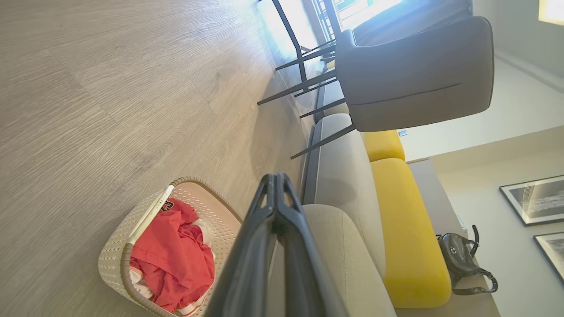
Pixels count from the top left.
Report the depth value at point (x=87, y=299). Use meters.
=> About 0.352 m
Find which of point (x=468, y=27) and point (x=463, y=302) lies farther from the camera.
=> Point (x=463, y=302)
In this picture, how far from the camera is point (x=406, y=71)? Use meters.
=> About 0.835 m
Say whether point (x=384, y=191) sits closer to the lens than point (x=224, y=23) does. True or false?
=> False
